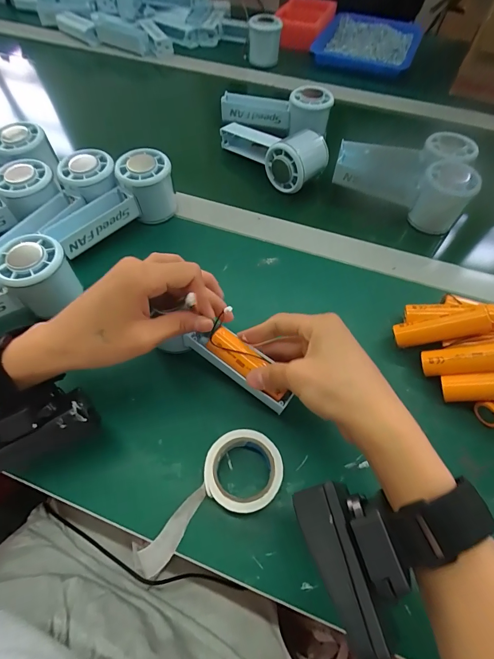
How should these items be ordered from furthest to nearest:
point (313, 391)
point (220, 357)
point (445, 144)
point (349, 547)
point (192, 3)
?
point (192, 3) → point (445, 144) → point (220, 357) → point (313, 391) → point (349, 547)

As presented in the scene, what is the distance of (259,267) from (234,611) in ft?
1.214

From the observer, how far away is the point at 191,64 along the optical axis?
636 millimetres

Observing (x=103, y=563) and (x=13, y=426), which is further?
(x=103, y=563)

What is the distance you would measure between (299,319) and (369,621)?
0.550ft

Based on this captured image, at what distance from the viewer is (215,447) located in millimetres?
249

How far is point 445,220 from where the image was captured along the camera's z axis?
0.385 m

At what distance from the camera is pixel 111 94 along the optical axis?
79.0 centimetres

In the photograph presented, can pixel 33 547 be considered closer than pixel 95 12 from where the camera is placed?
Yes

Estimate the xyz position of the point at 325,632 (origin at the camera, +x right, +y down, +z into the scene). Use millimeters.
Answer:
(117, 449, 504)

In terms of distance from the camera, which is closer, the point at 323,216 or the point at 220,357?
the point at 220,357

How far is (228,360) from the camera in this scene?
265 millimetres

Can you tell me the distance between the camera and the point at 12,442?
0.719 feet

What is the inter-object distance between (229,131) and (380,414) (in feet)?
1.449

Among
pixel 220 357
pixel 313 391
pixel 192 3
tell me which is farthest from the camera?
pixel 192 3

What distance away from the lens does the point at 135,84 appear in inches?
28.34

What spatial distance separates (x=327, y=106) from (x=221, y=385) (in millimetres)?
394

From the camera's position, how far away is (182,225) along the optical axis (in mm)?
401

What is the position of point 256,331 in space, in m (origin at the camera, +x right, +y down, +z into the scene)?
(0.008, 0.002, 0.266)

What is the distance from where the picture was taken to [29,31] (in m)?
0.693

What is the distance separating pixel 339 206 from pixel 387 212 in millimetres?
59

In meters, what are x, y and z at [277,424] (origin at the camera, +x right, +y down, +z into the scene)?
(0.025, 0.078, 0.279)

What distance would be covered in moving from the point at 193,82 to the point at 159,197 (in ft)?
1.447
